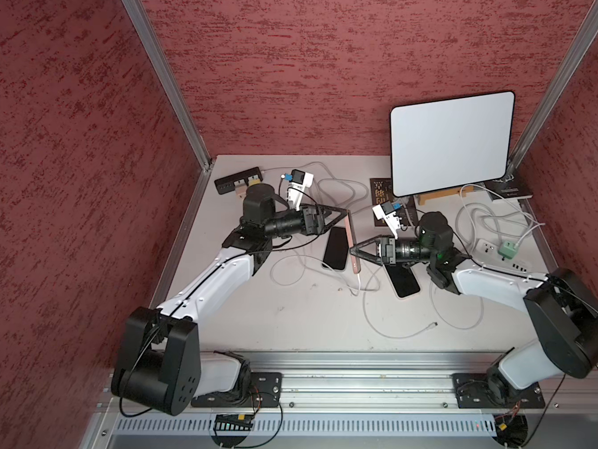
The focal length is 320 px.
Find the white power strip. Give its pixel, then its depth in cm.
(483, 250), 96.6 cm
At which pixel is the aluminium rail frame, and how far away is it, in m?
(587, 414), 0.770 m
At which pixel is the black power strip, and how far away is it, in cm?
(226, 184), 111.5 cm
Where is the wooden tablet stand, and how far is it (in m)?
(422, 199), 1.081 m
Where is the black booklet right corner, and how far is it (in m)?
(510, 187), 1.143 m
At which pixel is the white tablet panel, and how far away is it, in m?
(470, 137), 1.043 m
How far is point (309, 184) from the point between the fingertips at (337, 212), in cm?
10.3
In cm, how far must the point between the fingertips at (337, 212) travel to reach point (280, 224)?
14.8
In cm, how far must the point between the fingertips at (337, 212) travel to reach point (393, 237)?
15.1
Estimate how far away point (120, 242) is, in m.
0.796
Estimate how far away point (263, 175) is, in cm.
116.0
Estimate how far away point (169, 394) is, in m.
0.411
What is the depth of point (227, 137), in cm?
119.2
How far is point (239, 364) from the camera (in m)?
0.653
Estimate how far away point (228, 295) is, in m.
0.548
